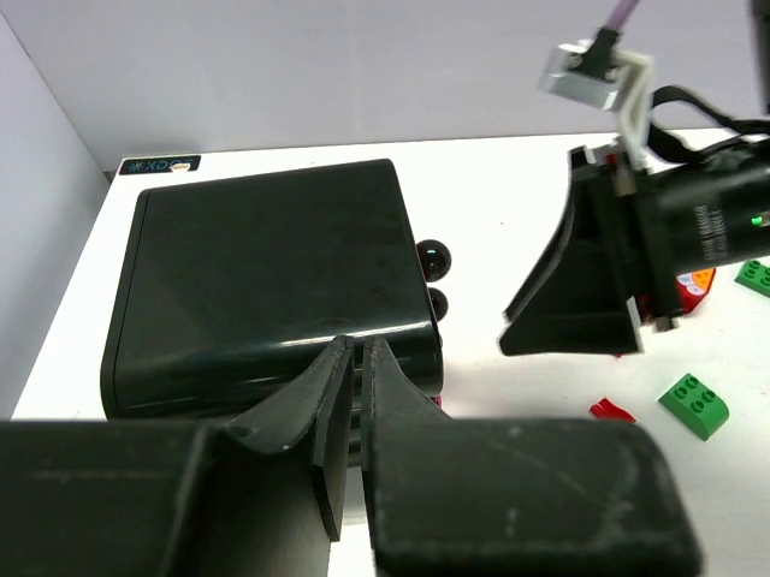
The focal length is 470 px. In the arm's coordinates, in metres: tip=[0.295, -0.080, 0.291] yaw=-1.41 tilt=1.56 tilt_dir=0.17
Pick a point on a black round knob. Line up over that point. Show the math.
Black round knob: pixel (434, 253)
Spot straight below the gripper: (370, 539)
Error right in the picture ≈ 0.045 m
Error up in the picture ≈ 0.150 m
Picture right, in the arm's axes = (cos(yaw), sin(yaw)) = (cos(-1.41), sin(-1.41)) = (0.160, -0.987)
Picture up, in the arm's axes = (-sin(yaw), cos(yaw)) = (0.987, 0.160)
Move = error right · picture right + error up · picture up = 0.045 · (0.160, -0.987) + 0.150 · (0.987, 0.160) = (0.155, -0.020) m
Target = tip + move = (0.295, -0.080) + (0.155, -0.020) = (0.450, -0.100) m
Distance to move = √(0.155² + (-0.020)²) = 0.156 m
Lined up before the move (within 0.02 m)? 0.156 ≥ 0.02, so no
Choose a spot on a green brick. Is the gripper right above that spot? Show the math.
Green brick: pixel (693, 403)
Spot straight below the gripper: (370, 539)
Error right in the picture ≈ 0.277 m
Error up in the picture ≈ 0.101 m
Picture right, in the arm's axes = (cos(yaw), sin(yaw)) = (cos(-1.41), sin(-1.41)) = (0.160, -0.987)
Picture up, in the arm's axes = (-sin(yaw), cos(yaw)) = (0.987, 0.160)
Move = error right · picture right + error up · picture up = 0.277 · (0.160, -0.987) + 0.101 · (0.987, 0.160) = (0.144, -0.257) m
Target = tip + move = (0.295, -0.080) + (0.144, -0.257) = (0.439, -0.337) m
Distance to move = √(0.144² + (-0.257)²) = 0.295 m
Lined up (within 0.02 m)? 0.295 ≥ 0.02, so no
